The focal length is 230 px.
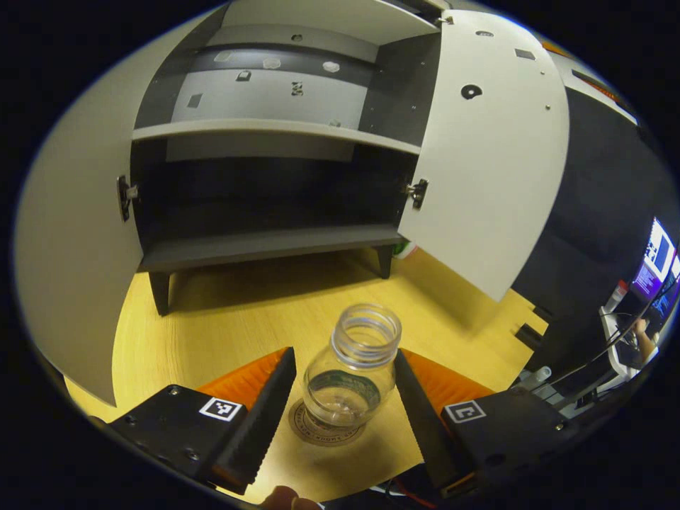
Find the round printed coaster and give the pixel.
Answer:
(322, 431)

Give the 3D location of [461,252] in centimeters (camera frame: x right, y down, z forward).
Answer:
(17.7, -0.5, 29.6)

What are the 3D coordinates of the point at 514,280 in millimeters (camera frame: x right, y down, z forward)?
(222, 35, 225)

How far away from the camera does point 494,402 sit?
2.27 inches

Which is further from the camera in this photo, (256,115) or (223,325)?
(256,115)

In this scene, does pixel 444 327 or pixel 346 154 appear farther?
pixel 346 154

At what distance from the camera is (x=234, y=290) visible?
0.36 meters

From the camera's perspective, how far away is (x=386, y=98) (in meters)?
0.41

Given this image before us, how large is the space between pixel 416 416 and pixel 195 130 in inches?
13.21

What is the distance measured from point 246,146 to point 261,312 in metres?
0.41

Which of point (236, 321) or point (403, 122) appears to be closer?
point (236, 321)

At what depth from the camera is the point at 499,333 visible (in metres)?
0.35

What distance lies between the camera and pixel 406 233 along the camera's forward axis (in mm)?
388

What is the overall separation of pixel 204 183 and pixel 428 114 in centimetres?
49.7

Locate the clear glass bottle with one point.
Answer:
(352,372)

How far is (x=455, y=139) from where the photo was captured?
0.27 metres

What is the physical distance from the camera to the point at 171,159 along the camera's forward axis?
353 millimetres

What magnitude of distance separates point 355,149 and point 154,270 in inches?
21.23

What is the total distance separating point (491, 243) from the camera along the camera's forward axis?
0.25m
